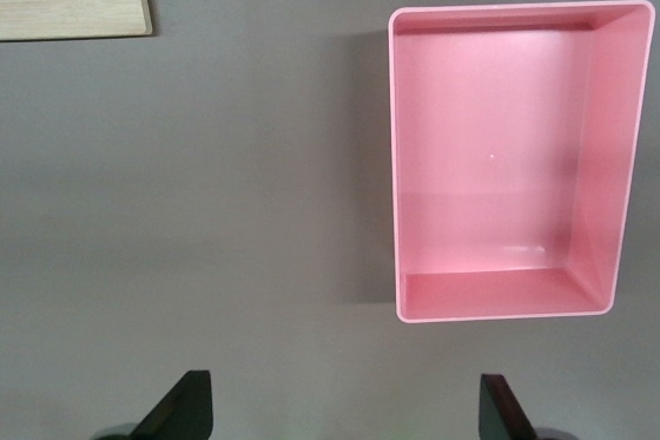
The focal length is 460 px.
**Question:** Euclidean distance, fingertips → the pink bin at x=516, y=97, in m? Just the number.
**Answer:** 0.448

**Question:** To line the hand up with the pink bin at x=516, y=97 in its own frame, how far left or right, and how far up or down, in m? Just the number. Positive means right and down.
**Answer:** [0.173, -0.155]

